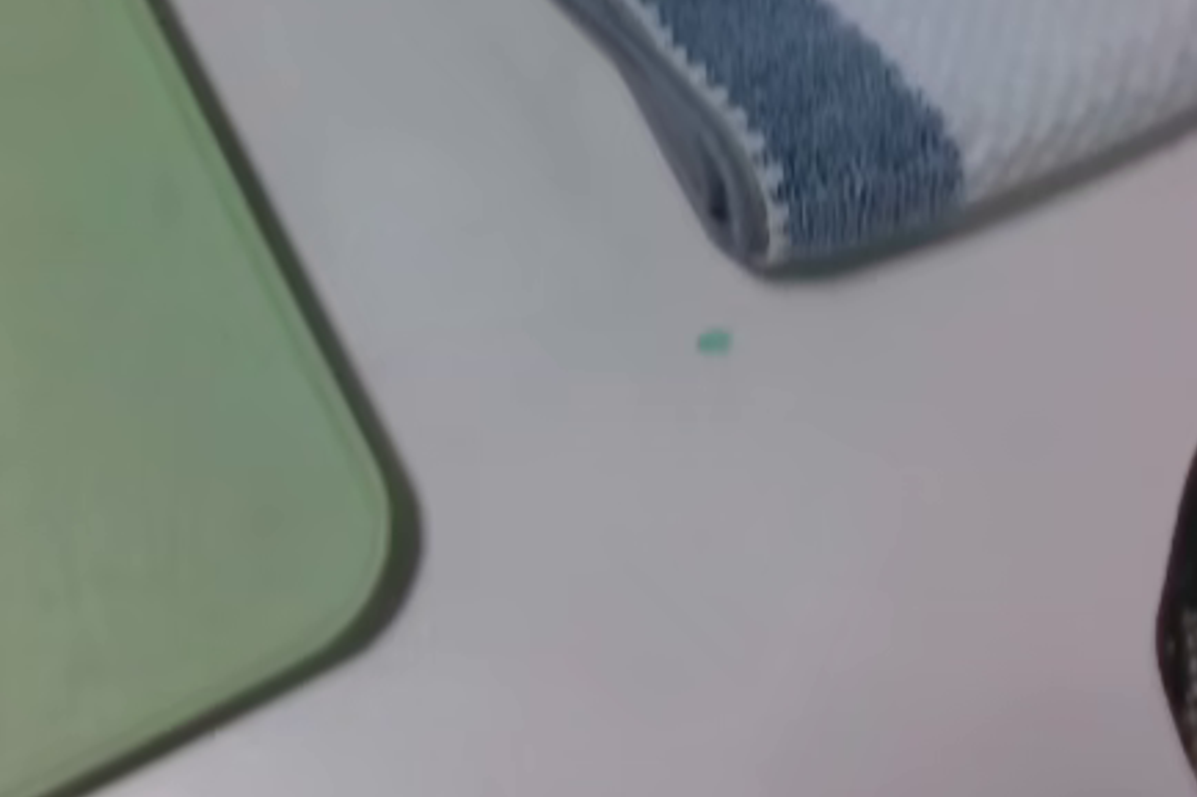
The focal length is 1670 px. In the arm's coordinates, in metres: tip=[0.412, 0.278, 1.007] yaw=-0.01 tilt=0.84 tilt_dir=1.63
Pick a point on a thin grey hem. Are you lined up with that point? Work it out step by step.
Thin grey hem: pixel (712, 169)
Going straight down, the gripper lands: below the picture
Gap right in the picture ≈ 0.055 m
Gap up in the picture ≈ 0.149 m
Picture right, in the arm's axes = (cos(yaw), sin(yaw)) = (cos(-0.01), sin(-0.01)) = (1.000, -0.010)
Picture up, in the arm's axes = (-sin(yaw), cos(yaw)) = (0.010, 1.000)
Move = gap right × picture right + gap up × picture up = 0.055 × (1.000, -0.010) + 0.149 × (0.010, 1.000) = (0.056, 0.148) m
Target = tip + move = (0.412, 0.278) + (0.056, 0.148) = (0.468, 0.426) m
Distance to move = √(0.056² + 0.148²) = 0.158 m
Lined up (within 0.02 m)? 0.158 ≥ 0.02, so no
